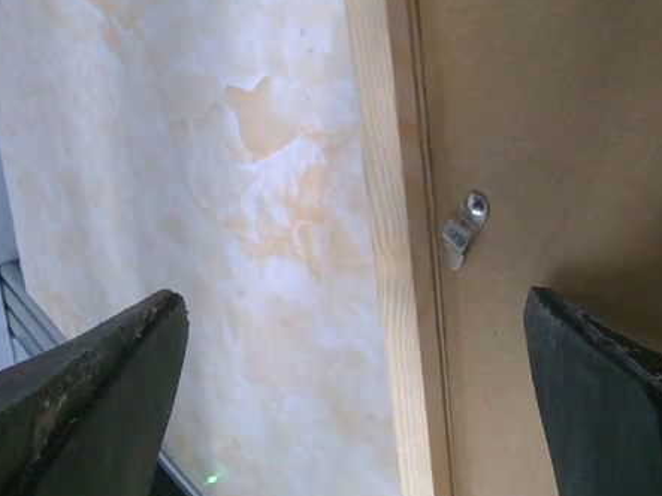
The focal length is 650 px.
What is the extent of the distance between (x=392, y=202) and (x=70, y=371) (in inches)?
3.65

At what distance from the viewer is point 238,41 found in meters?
0.23

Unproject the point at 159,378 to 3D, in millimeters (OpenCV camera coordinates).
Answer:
(-34, 26, 132)

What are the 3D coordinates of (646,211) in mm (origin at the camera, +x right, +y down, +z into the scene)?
(64, -7, 127)

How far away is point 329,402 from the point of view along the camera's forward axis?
0.836ft

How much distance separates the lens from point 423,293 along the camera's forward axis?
17.9 cm

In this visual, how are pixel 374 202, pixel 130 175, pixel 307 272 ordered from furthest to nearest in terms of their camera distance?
pixel 130 175, pixel 307 272, pixel 374 202

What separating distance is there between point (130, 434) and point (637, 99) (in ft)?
0.37

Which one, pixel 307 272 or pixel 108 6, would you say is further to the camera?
pixel 108 6

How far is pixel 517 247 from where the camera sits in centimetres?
15.3

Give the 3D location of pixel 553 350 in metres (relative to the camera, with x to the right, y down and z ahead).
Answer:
(0.044, 0.020, 0.126)

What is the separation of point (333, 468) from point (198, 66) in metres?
0.17

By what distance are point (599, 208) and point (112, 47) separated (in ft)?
0.82

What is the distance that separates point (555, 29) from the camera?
0.427ft

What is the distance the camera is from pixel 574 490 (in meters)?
0.12

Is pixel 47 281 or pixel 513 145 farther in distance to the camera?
pixel 47 281

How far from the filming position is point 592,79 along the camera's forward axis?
127 millimetres

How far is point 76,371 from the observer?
0.10m

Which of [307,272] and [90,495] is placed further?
[307,272]

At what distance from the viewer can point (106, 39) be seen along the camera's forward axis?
1.008ft

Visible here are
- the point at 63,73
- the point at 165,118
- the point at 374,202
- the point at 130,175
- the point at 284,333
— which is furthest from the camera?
the point at 63,73

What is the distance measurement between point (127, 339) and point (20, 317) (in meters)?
0.54

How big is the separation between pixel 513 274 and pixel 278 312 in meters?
0.13
